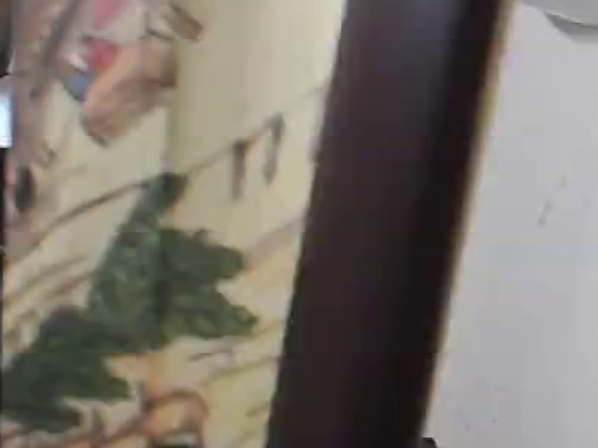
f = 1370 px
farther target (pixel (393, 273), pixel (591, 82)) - pixel (591, 82)
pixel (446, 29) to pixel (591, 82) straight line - 36 centimetres
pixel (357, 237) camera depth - 10 centimetres
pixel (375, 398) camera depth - 10 centimetres
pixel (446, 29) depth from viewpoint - 10 centimetres
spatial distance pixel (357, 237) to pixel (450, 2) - 2 centimetres
